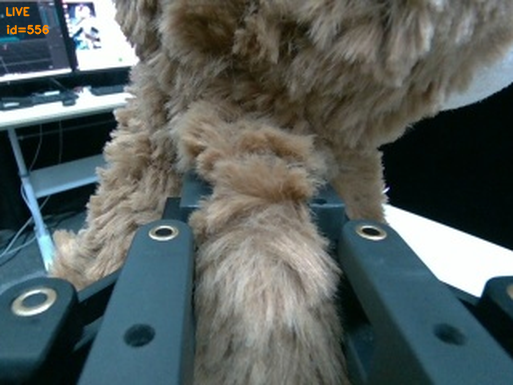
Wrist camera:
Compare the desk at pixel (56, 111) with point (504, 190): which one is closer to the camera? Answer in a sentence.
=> Comparing the desk at pixel (56, 111) with point (504, 190), the nearer to the camera is point (504, 190).
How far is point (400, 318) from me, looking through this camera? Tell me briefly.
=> The z-distance from the camera to point (400, 318) is 5.7 centimetres.
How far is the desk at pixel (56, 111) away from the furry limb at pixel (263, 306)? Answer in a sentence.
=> The vector from the desk at pixel (56, 111) to the furry limb at pixel (263, 306) has a length of 156.7 centimetres.
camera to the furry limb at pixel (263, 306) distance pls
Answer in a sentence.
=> The distance between the lens and the furry limb at pixel (263, 306) is 7.2 centimetres.
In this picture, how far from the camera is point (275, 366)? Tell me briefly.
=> In camera coordinates, point (275, 366) has a depth of 7.1 centimetres.
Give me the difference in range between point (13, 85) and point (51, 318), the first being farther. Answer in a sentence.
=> From the viewpoint, point (13, 85) is farther than point (51, 318) by approximately 145.2 centimetres.
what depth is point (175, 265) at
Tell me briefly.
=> The picture puts point (175, 265) at a depth of 6.6 centimetres.
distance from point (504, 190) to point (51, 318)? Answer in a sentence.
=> The segment joining point (504, 190) and point (51, 318) has a length of 108.9 centimetres.
